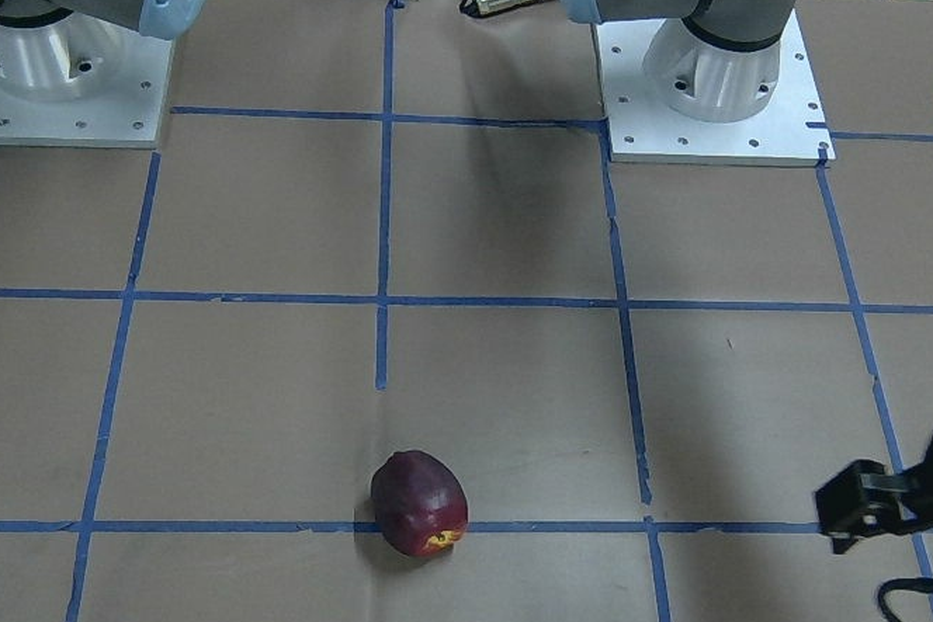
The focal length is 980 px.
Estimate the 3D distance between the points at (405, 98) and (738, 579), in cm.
63.1
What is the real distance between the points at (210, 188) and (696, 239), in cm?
51.6
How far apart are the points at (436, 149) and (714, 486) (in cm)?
47.2
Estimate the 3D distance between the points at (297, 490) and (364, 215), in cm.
31.7
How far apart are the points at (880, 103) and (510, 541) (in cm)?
71.2
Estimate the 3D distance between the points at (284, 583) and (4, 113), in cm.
61.5
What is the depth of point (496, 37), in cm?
114.8
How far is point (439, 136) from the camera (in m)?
1.086
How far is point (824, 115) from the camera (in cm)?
111.6
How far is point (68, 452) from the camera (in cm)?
87.1
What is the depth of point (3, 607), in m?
0.801
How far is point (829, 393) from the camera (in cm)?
94.1
